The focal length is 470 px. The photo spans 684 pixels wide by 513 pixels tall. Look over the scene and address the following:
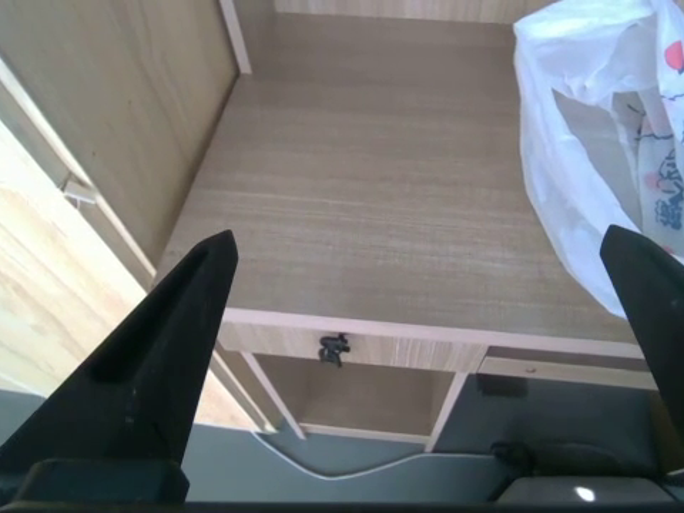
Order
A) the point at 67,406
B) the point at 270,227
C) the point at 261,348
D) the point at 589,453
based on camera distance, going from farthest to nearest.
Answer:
1. the point at 589,453
2. the point at 261,348
3. the point at 270,227
4. the point at 67,406

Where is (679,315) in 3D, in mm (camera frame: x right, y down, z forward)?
(69, 12, 91)

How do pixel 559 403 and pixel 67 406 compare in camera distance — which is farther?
pixel 559 403

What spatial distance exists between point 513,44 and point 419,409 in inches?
25.84

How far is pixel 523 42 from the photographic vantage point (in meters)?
0.435

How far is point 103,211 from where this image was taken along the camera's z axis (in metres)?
0.392

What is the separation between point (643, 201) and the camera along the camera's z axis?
44.4 cm

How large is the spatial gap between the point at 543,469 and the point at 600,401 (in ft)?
0.687

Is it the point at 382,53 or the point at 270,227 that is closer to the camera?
the point at 270,227

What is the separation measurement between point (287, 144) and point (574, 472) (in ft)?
2.918

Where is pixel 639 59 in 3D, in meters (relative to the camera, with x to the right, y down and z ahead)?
(0.301, -0.200, 0.457)

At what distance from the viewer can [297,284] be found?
1.353ft

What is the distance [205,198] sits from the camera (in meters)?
0.474

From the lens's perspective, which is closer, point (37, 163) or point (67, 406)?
point (67, 406)

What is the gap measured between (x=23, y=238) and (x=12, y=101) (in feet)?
0.510

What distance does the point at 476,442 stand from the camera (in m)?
0.978

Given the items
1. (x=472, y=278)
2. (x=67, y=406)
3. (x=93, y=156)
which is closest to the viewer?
(x=67, y=406)

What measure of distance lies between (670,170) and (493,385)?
2.323 ft

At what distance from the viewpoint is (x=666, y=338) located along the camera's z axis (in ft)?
0.315

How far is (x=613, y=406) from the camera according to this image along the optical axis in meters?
0.996

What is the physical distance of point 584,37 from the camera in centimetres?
45.7

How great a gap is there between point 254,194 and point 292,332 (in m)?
0.142

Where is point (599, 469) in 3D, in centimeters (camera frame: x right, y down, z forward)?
(53.5, 44.3, 92.9)
